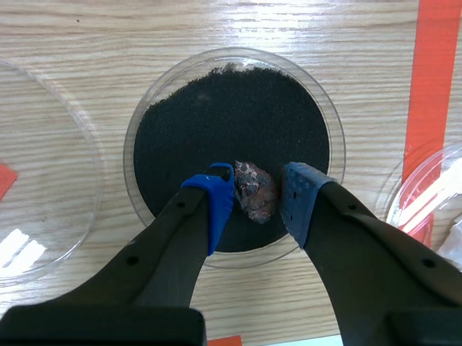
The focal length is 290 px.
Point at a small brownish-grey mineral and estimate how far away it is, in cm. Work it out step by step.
Position in the image: (255, 190)
Endpoints: (234, 192), (277, 192)
Size in the image = 277 - 234 = 43 px
Real size ~ 2.1 cm
Depth = focal length * real size / size in the image = 290 * 2.1 / 43 = 14.2 cm
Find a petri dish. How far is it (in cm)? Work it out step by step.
Position in the image: (48, 151)
Endpoints: (50, 87), (50, 270)
Size in the image = 270 - 87 = 183 px
Real size ~ 8.0 cm
Depth = focal length * real size / size in the image = 290 * 8.0 / 183 = 12.7 cm
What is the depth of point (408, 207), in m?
0.14
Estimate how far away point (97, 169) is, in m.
0.12
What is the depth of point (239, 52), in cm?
11.5
